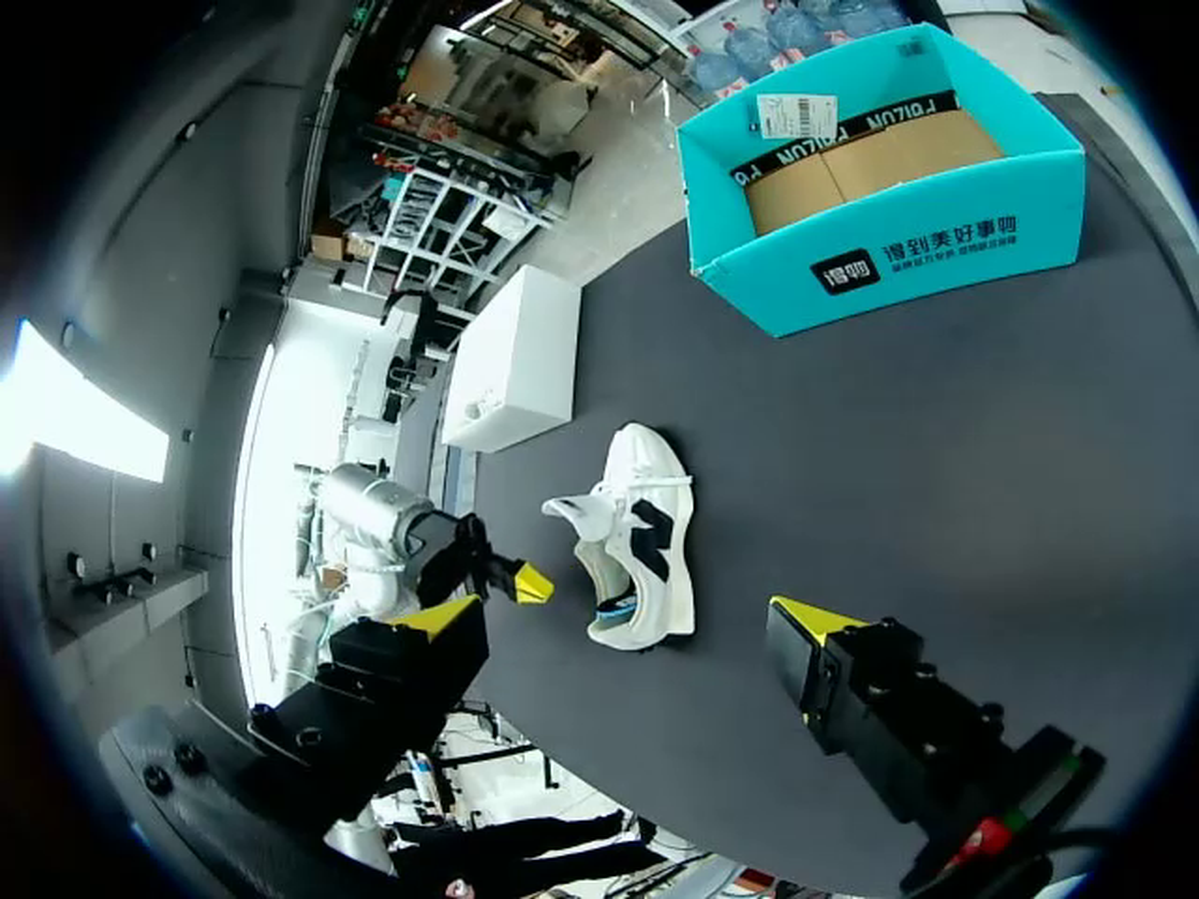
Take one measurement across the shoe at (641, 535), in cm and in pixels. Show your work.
Actual size ≈ 14.1 cm
Edges: (578, 558), (689, 518)
Size in the image = √((689 − 578)² + (558 − 518)²) = 118 px
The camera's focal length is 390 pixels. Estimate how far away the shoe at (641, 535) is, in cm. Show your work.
Distance = focal length × actual size ÷ size in the image = 390 × 14.1 ÷ 118 = 46.6 cm
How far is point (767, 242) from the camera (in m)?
0.272
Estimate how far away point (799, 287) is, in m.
0.323
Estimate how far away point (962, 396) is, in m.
0.261
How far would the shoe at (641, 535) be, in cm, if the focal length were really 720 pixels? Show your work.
Distance = focal length × actual size ÷ size in the image = 720 × 14.1 ÷ 118 = 86.0 cm
